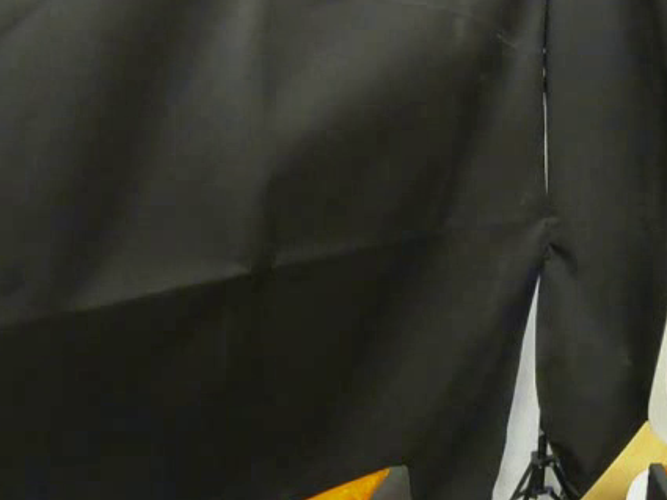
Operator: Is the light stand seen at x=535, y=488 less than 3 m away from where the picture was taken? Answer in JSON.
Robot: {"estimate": true}
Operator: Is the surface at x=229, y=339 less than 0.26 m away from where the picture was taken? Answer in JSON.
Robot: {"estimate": false}
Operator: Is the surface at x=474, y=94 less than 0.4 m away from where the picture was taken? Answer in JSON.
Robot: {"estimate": false}
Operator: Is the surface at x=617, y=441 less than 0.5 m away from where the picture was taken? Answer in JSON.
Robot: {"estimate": false}
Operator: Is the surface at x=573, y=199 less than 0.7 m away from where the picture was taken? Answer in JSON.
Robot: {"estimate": false}
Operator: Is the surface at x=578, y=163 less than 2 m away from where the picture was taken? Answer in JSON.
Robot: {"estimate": true}
